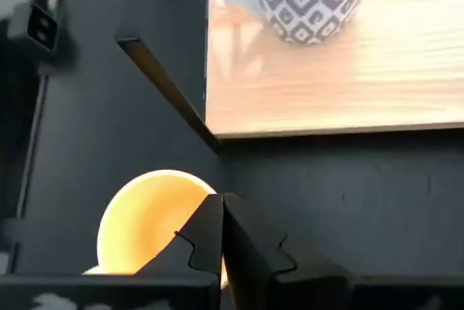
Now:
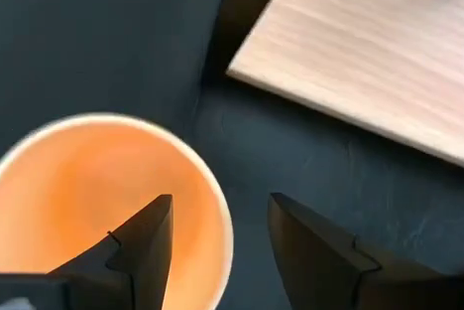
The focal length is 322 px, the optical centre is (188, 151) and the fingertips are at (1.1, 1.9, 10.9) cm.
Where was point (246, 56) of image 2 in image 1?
[219, 123]
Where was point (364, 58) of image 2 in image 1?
[291, 94]
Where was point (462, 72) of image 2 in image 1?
[361, 74]
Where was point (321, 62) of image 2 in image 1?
[266, 107]
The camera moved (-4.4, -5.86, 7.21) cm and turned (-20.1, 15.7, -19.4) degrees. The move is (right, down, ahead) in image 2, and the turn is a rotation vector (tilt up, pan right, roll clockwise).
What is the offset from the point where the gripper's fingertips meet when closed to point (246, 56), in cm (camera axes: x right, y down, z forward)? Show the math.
Same point in image 1: (219, 123)
Lens distortion: small
Corrected for the turn = (219, 123) rotated by (20.1, -15.7, 19.4) degrees = (159, -1)
Disparity in x = 159 - 246 = -87 px
Pixels from centre = 159 - 188 = -29 px
Depth = (focal length · move right - pixels from centre · move ahead) / disparity = (322 · (-4.4) - (-29) · 7.21) / (-87) = (-1416.8 - (-209.09)) / (-87) = -1207.71 / (-87) = 13.9 cm
Right of the camera = (x - centre x) · depth / focal length = (246 - 188) · 13.9 / 322 = 2.5 cm
Down from the camera = (y - centre y) · depth / focal length = (56 - 151) · 13.9 / 322 = -4.1 cm
From the fingertips = (right, down, depth) - fingertips = (2.5, -4.1, 13.9) - (1.1, 1.9, 10.9) = (1.4, -6.0, 3.0) cm
Is that point where the fingertips would close? no
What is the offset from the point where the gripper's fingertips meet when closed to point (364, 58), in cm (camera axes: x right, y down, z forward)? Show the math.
Same point in image 1: (291, 94)
Lens distortion: small
Corrected for the turn = (291, 94) rotated by (20.1, -15.7, 19.4) degrees = (240, 0)
Disparity in x = 240 - 364 = -124 px
Pixels from centre = 240 - 188 = 52 px
Depth = (focal length · move right - pixels from centre · move ahead) / disparity = (322 · (-4.4) - 52 · 7.21) / (-124) = (-1416.8 - 374.92) / (-124) = -1791.72 / (-124) = 14.4 cm
Right of the camera = (x - centre x) · depth / focal length = (364 - 188) · 14.4 / 322 = 7.9 cm
Down from the camera = (y - centre y) · depth / focal length = (58 - 151) · 14.4 / 322 = -4.2 cm
From the fingertips = (right, down, depth) - fingertips = (7.9, -4.2, 14.4) - (1.1, 1.9, 10.9) = (6.8, -6.1, 3.5) cm
Is that point where the fingertips would close? no
